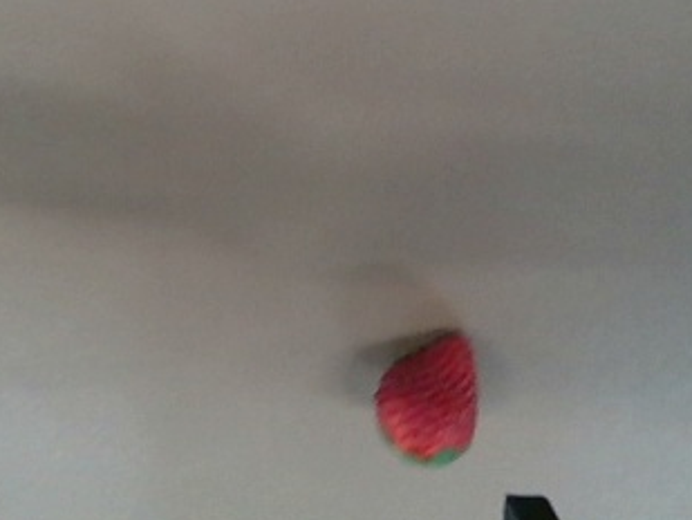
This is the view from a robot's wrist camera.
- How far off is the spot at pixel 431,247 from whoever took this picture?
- approx. 242 millimetres
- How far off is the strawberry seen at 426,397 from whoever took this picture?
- approx. 255 millimetres
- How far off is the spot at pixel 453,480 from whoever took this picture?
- approx. 314 millimetres
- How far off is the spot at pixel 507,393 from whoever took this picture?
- approx. 283 millimetres
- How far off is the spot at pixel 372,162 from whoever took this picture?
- approx. 223 millimetres
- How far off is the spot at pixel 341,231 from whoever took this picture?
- approx. 238 millimetres
